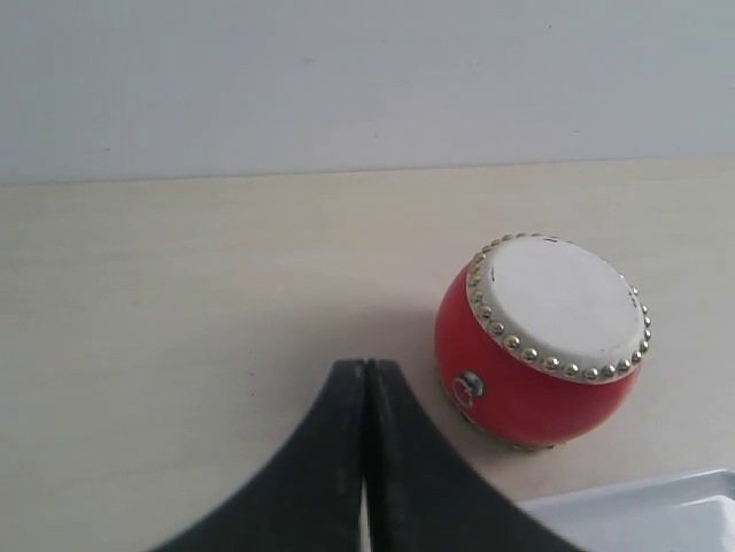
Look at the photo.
Query: Not the pixel distance, the real one: how far is pixel (395,113) from the drum at (540,342) (cm)?
Result: 33.3 cm.
Query: How far would I have to move to get from pixel (126,416) to pixel (77,190) in a straight line (cm)?
Result: 25.8 cm.
Query: Am I right that the drum at (540,342) is closer to the camera than pixel (77,190), or not? Answer yes or no.
Result: Yes.
Query: Which of these two is further from the camera: pixel (388,155), pixel (126,416)?
Result: Pixel (388,155).
Query: Can you see whether pixel (79,343) or pixel (395,113) is farther from the camera?
Result: Pixel (395,113).
Query: What's the depth of pixel (78,395) in this frame (cm)?
Result: 39.3 cm.
